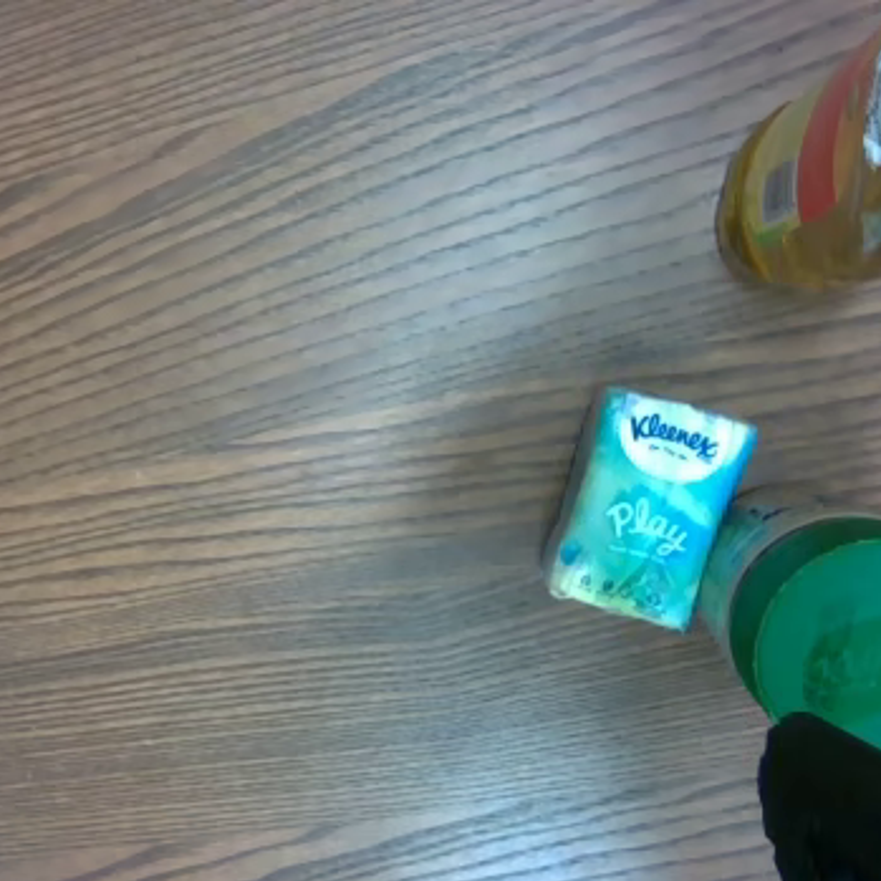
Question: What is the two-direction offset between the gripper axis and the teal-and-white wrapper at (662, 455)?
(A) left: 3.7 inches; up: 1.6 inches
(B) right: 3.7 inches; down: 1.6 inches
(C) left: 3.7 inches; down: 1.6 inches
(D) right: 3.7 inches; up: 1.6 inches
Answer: (B) right: 3.7 inches; down: 1.6 inches

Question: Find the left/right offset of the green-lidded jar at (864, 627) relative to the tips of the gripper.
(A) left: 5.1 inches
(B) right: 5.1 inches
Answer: (B) right: 5.1 inches

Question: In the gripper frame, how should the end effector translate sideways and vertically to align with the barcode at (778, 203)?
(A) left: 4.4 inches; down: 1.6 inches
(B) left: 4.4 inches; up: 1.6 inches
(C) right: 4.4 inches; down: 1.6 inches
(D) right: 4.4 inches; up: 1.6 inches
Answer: (D) right: 4.4 inches; up: 1.6 inches

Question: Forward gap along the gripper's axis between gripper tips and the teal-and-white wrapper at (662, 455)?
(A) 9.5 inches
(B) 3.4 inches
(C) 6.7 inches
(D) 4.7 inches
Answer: (C) 6.7 inches

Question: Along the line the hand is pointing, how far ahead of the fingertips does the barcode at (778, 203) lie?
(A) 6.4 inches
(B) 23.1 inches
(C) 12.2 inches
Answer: (A) 6.4 inches

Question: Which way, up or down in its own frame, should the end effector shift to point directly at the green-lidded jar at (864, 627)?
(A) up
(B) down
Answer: (B) down

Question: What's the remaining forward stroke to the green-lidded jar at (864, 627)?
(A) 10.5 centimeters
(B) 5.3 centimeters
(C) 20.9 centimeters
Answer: (A) 10.5 centimeters

